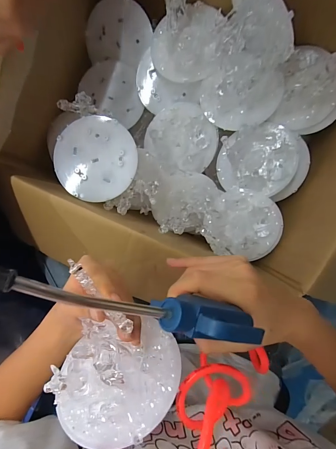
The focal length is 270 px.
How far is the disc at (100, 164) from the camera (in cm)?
42.9
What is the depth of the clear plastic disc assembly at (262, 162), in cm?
47.8
